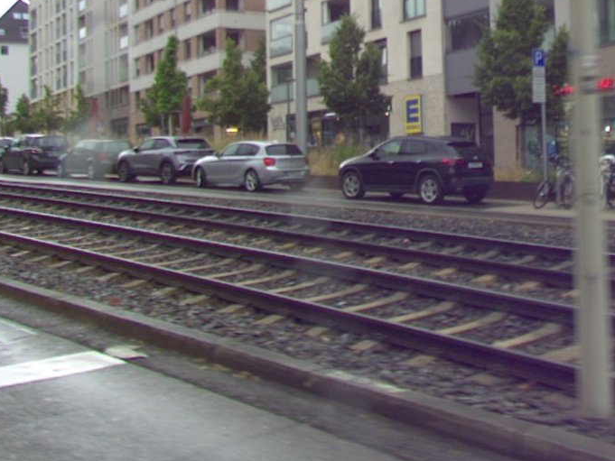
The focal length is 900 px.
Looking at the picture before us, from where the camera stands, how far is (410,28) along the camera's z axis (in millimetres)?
43280

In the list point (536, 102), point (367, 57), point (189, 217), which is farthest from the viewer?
point (367, 57)

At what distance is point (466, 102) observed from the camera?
41.9m

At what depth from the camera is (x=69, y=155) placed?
1362 inches

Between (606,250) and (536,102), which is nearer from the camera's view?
(606,250)

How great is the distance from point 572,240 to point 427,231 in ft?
8.17

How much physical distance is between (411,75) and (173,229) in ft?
104

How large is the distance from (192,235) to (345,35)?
23.6 metres

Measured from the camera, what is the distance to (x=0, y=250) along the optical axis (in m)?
10.8

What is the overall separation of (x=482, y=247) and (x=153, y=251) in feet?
13.7

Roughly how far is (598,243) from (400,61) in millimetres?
34023

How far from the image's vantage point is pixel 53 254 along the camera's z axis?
453 inches

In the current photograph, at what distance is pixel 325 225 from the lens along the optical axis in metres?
12.9

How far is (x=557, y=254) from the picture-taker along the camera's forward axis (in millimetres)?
10827

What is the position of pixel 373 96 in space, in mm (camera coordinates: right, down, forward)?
(2582, -5074, 35031)

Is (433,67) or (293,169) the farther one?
(433,67)

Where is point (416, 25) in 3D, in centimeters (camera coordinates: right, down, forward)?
(522, -954, 4242)

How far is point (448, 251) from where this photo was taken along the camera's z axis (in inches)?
427

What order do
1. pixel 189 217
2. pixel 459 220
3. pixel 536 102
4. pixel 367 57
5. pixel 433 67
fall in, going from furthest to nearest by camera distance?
pixel 433 67, pixel 367 57, pixel 536 102, pixel 189 217, pixel 459 220

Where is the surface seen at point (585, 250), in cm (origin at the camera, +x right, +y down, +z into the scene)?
(344, 27, 1088)

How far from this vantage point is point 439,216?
46.2 ft

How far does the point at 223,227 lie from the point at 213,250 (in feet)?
8.55

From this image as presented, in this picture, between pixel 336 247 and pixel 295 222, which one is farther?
pixel 295 222
